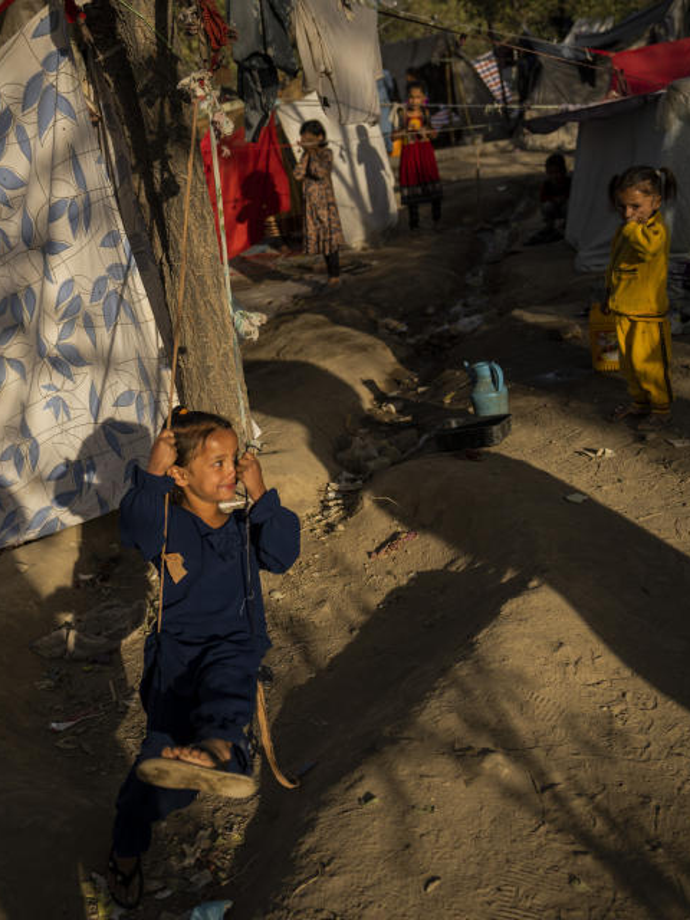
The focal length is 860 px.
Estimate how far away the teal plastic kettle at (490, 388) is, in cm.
513.3
